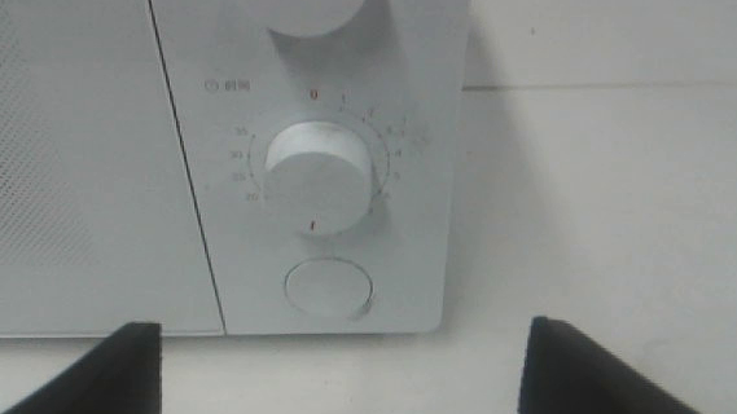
- How far must I push the gripper forward so the fingertips line up with the round button @ (330, 289)?
- Approx. 12.8cm.
